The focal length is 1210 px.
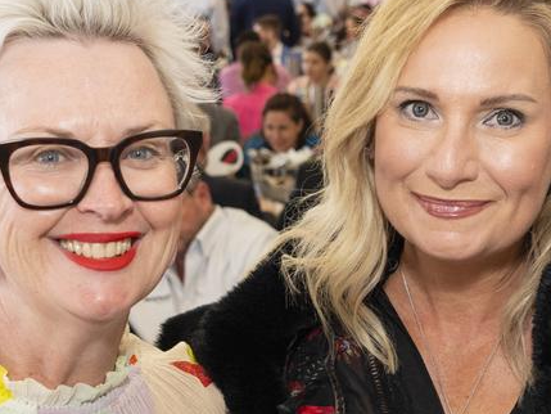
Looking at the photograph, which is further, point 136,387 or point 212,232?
point 212,232

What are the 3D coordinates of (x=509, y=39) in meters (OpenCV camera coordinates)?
(0.33, -0.23, 1.66)

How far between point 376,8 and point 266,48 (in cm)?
635

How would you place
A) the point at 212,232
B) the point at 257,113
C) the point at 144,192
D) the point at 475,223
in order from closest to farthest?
the point at 144,192 → the point at 475,223 → the point at 212,232 → the point at 257,113

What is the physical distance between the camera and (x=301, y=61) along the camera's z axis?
36.3ft

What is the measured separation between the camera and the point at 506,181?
1650 mm

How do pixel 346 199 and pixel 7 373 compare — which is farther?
pixel 346 199

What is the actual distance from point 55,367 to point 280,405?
37 centimetres

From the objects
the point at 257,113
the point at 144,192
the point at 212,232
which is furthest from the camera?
the point at 257,113

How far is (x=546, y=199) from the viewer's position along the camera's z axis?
180cm

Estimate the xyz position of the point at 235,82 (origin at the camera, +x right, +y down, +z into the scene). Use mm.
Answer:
(-278, -896, 8863)

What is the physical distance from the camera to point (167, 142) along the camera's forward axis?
142cm

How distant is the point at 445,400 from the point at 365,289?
21cm

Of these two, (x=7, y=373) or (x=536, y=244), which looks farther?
(x=536, y=244)

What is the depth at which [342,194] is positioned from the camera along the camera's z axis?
1.87m

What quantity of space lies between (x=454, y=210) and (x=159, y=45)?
1.59 ft

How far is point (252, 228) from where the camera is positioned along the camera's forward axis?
4324mm

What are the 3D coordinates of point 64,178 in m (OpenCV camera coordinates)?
(-0.23, -0.03, 1.37)

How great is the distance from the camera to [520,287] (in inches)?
71.4

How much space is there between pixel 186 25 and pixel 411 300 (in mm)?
589

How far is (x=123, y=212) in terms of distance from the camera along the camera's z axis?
4.53 ft

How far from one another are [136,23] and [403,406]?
2.19 feet

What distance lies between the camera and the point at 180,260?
168 inches
